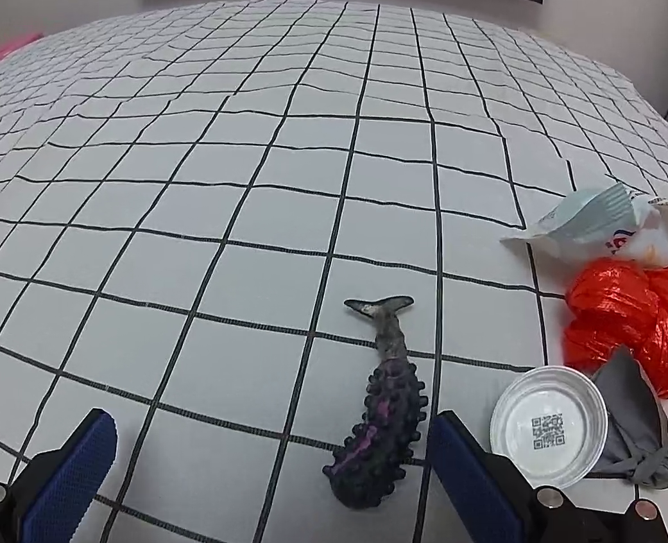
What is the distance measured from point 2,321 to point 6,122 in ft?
0.949

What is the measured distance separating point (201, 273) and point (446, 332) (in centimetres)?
10.0

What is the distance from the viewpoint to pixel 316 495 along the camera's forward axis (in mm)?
103

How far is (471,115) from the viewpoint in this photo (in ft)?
0.836

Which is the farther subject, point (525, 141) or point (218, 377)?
point (525, 141)

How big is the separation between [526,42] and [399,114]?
1.208 ft

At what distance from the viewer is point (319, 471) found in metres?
0.108

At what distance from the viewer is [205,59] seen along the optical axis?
0.321m

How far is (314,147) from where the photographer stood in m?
0.216

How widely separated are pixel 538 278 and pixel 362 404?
0.329ft

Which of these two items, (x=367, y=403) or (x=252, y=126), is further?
(x=252, y=126)

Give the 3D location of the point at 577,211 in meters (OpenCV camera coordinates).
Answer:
(0.090, -0.023, 0.123)

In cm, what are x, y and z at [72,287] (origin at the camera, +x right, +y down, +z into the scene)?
(-11.6, 0.5, 14.8)

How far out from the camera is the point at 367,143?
0.219 m

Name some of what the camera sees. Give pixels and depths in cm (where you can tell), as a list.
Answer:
- dark knobbly whale-shaped toy [386,420]: 11.0 cm
- round white lid [550,426]: 11.0 cm
- white crumpled packet [601,224]: 11.7 cm
- grey knotted scrap [633,426]

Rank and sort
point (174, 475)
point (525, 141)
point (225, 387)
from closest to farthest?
point (174, 475), point (225, 387), point (525, 141)

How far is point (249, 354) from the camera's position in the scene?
133 mm

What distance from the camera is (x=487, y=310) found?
0.149m
